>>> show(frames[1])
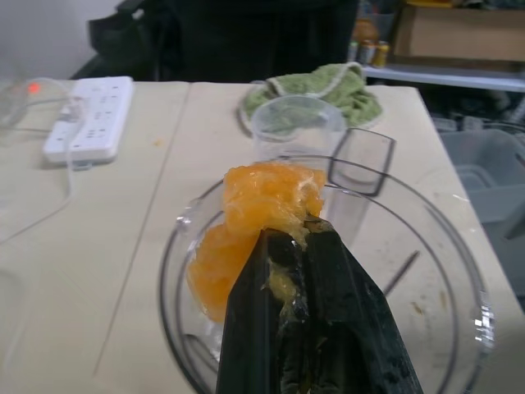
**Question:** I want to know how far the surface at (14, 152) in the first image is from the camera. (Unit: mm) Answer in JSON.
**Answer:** {"value_mm": 433}

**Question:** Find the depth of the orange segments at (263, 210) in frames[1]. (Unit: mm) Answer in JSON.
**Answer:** {"value_mm": 91}

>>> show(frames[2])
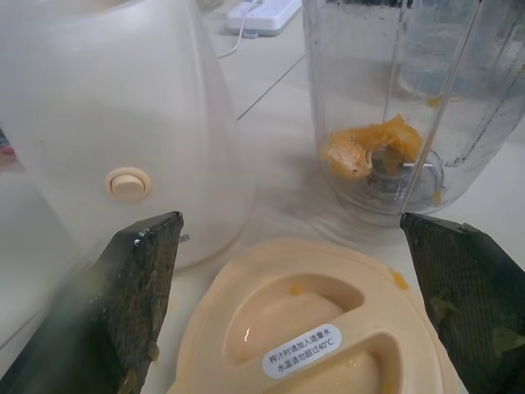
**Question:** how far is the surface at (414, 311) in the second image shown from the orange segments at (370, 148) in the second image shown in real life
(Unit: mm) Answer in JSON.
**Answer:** {"value_mm": 90}

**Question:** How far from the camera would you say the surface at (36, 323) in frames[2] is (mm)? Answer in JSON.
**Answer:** {"value_mm": 198}

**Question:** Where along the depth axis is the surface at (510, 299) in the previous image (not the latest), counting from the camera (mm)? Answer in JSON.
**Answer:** {"value_mm": 282}

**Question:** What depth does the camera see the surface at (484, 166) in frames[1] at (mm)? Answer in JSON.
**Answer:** {"value_mm": 882}

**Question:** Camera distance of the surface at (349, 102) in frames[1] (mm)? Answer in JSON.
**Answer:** {"value_mm": 488}

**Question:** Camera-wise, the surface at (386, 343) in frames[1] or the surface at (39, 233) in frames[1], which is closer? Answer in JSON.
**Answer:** {"value": "surface at (386, 343) in frames[1]"}

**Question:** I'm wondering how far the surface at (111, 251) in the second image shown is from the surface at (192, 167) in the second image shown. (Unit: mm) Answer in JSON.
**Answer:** {"value_mm": 105}

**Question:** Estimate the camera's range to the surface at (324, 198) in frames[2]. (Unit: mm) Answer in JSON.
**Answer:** {"value_mm": 243}

